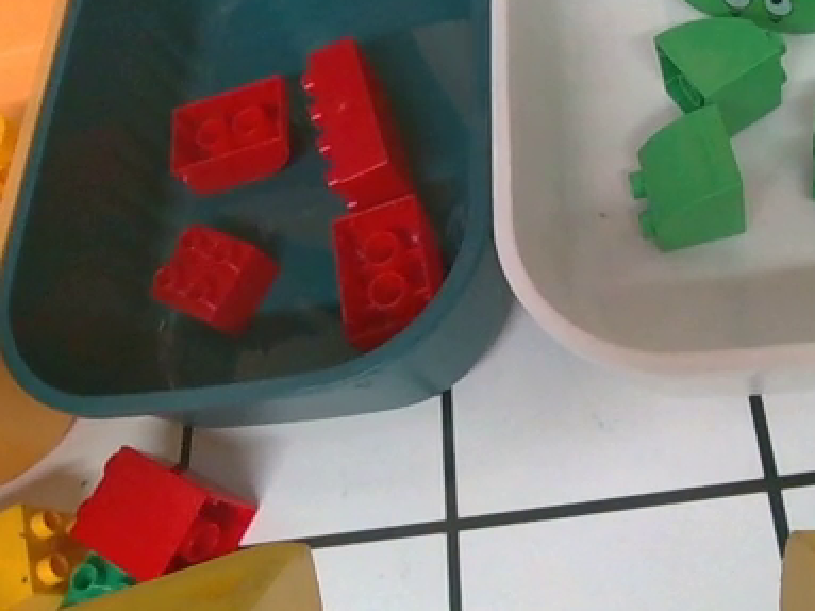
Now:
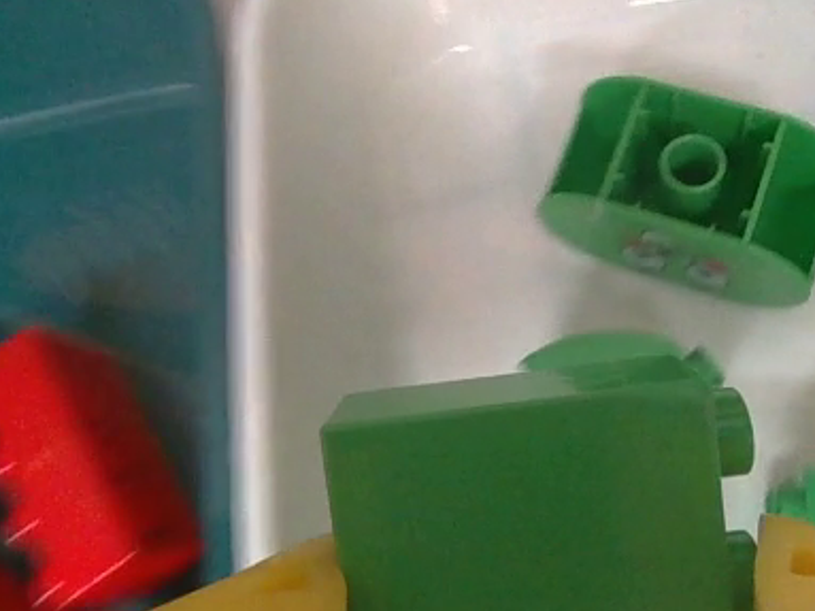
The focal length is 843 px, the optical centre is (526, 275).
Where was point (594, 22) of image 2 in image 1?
out of view
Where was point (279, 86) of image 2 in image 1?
out of view
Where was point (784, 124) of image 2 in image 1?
out of view
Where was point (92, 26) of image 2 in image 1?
out of view
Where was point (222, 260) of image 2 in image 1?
out of view
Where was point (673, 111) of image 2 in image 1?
out of view
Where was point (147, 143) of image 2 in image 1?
out of view
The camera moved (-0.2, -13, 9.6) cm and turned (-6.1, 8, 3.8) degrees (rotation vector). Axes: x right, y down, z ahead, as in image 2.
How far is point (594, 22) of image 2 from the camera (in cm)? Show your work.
In image 1: out of view, so can't triangulate
Estimated depth ≈ 23.2 cm
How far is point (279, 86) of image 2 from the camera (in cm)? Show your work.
In image 1: out of view, so can't triangulate
Estimated depth ≈ 18.1 cm
